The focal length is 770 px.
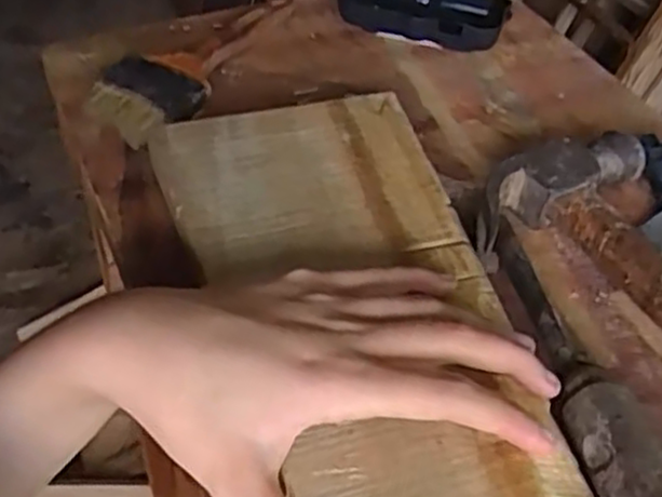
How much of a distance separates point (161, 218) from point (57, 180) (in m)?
1.409

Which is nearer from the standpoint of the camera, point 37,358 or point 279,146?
point 37,358

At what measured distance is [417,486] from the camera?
10.35 inches

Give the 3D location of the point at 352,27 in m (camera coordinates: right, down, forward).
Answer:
(0.015, -0.147, 0.509)

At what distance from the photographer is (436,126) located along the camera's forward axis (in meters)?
0.442

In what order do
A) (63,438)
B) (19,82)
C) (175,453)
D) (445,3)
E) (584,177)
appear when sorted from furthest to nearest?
(19,82), (445,3), (584,177), (63,438), (175,453)

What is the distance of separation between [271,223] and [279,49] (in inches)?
7.32

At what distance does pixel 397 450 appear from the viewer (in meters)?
0.273

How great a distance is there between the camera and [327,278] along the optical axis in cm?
30.0

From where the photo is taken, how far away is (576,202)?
364 mm

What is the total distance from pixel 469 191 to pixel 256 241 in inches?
5.09

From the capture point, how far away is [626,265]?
33.8 centimetres

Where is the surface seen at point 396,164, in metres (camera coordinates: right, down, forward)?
(0.033, -0.041, 0.378)

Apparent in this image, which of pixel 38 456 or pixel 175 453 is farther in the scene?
pixel 38 456

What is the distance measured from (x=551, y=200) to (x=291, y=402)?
18.0 cm

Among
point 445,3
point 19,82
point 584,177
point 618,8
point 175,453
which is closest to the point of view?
point 175,453

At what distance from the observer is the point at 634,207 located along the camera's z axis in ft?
1.315

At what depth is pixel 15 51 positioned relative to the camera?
81.56 inches

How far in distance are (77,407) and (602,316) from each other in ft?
0.742

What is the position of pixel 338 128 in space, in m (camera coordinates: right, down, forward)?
(0.004, -0.062, 0.397)

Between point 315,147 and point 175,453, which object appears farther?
point 315,147

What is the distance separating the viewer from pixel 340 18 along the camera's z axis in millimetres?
517

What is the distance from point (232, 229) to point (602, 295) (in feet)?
0.568
